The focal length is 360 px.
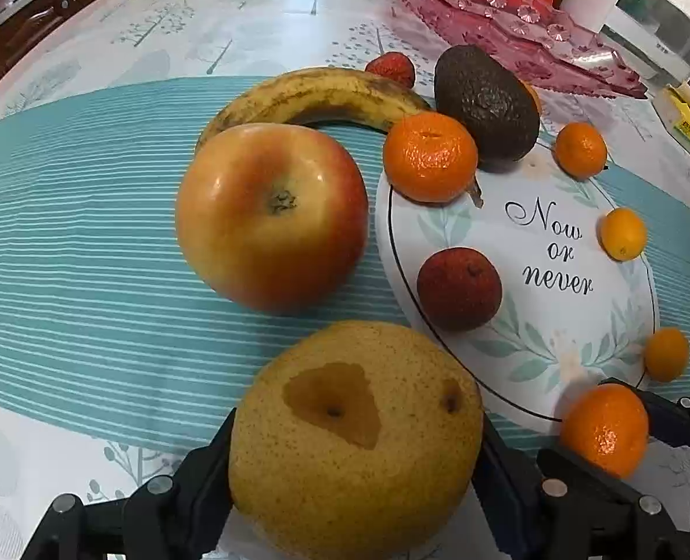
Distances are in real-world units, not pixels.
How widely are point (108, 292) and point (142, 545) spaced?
118 millimetres

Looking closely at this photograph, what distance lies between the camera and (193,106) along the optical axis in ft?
0.636

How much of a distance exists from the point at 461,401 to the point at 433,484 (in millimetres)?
21

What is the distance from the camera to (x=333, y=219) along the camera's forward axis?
10.7 centimetres

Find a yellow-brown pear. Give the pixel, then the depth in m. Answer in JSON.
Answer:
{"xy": [355, 441], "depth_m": 0.070}

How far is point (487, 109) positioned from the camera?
0.160 m

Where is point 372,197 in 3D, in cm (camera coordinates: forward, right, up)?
(17.2, 1.3, 4.1)

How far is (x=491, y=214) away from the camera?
0.179m

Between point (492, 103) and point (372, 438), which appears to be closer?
point (372, 438)

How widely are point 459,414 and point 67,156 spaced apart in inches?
9.98

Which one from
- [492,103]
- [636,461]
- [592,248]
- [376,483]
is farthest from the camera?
[592,248]

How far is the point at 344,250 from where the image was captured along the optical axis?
0.368 ft

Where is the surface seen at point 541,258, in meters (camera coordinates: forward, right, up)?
(0.172, 0.105, 0.014)

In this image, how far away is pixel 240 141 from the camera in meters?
0.099

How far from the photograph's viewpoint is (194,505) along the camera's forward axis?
0.064m

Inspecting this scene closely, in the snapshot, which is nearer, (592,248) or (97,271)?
(97,271)

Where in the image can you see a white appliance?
(645, 6)

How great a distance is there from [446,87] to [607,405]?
172mm

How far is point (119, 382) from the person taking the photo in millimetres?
118

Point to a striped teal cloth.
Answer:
(36, 291)
